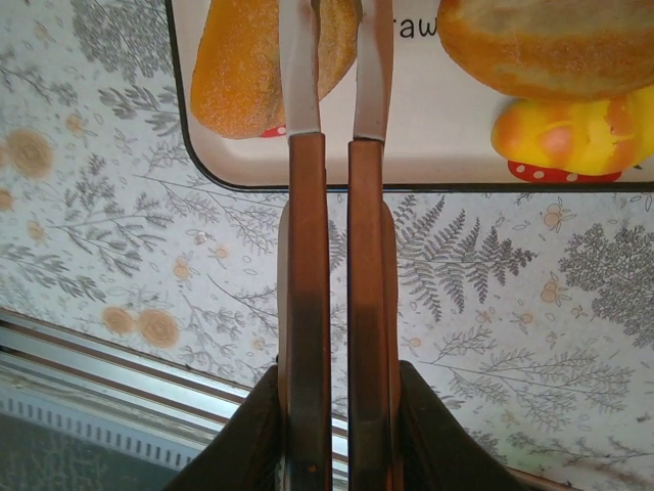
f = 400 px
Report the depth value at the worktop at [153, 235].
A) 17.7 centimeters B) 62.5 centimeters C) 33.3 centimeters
C) 33.3 centimeters
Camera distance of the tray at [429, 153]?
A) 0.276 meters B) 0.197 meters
A) 0.276 meters
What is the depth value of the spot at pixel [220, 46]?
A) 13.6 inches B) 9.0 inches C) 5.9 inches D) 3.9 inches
C) 5.9 inches
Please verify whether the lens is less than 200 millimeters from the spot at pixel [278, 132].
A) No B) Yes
A) No
